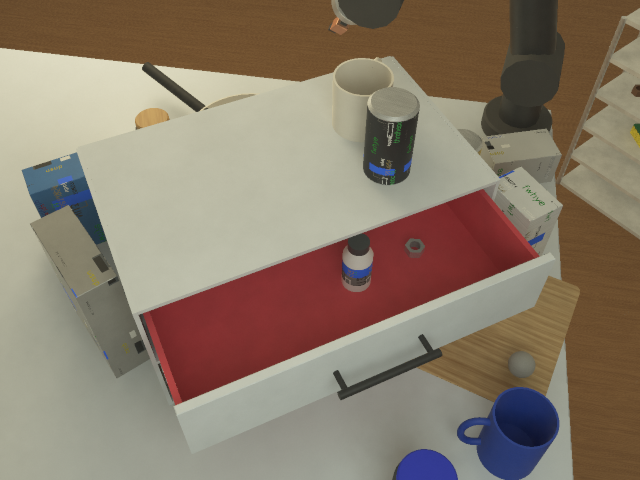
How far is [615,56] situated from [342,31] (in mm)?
1253

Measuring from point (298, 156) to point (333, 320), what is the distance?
0.237 m

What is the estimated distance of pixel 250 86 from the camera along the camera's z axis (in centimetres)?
144.6

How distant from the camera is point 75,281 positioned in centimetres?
85.7

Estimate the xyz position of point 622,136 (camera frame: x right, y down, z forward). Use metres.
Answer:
(1.027, -0.351, 2.275)

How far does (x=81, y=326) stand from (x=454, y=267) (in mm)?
593

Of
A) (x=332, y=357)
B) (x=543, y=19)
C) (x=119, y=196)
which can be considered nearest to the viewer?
(x=332, y=357)

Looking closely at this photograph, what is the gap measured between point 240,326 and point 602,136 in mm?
1790

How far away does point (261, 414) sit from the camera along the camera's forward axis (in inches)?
31.90

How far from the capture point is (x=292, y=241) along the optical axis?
85.9cm

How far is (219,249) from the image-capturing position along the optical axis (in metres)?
0.851

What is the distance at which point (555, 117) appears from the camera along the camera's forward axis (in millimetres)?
2773

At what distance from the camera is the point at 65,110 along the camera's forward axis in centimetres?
139.7

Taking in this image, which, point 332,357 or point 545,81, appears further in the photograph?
point 545,81

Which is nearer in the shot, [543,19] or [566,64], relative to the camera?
[543,19]

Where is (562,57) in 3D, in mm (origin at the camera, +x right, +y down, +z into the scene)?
(443, -333, 1225)

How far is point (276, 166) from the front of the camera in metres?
0.943
